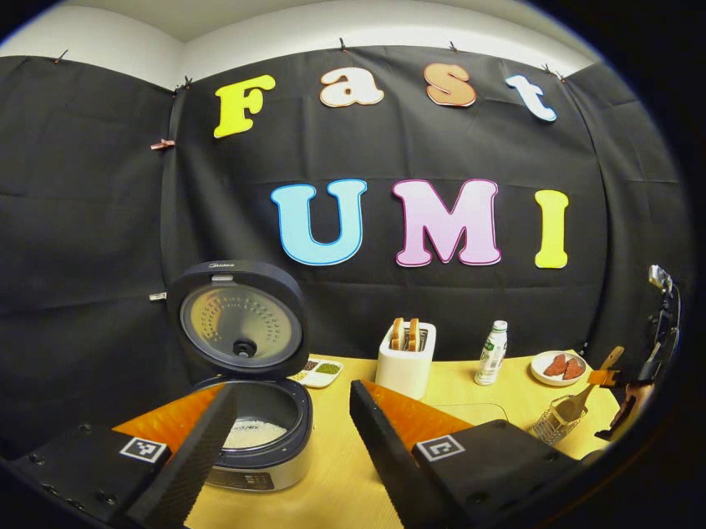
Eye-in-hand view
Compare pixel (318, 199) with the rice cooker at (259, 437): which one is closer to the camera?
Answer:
the rice cooker at (259, 437)
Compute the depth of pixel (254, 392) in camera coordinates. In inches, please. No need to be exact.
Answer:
17 in
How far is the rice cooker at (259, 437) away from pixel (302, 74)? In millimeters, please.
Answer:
1327 mm
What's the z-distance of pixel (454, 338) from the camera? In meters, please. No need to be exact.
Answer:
0.86 m
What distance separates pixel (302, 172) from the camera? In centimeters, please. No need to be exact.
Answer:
88 cm
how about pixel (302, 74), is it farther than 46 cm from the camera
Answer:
yes
